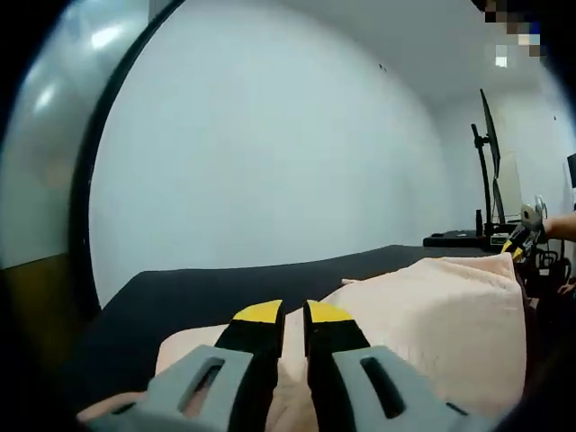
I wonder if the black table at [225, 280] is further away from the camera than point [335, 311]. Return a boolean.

True

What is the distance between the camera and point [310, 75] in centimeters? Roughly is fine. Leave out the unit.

76

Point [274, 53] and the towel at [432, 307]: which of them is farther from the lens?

point [274, 53]

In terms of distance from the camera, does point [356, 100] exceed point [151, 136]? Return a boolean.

True

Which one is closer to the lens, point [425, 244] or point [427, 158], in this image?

point [425, 244]

